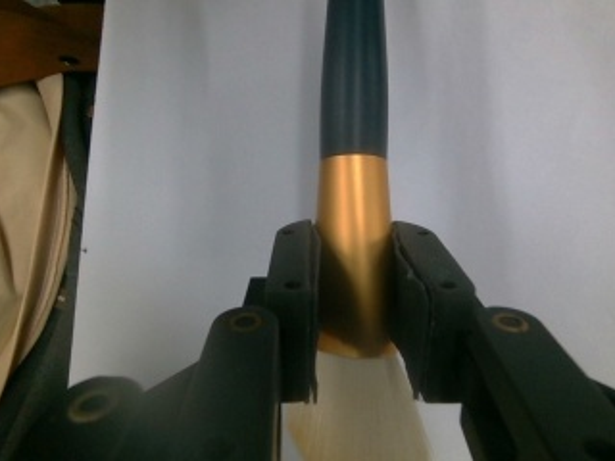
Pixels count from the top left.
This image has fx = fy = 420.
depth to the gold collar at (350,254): 8.4 centimeters.
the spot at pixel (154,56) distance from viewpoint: 19.6 centimeters.
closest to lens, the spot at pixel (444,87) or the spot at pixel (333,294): The spot at pixel (333,294).
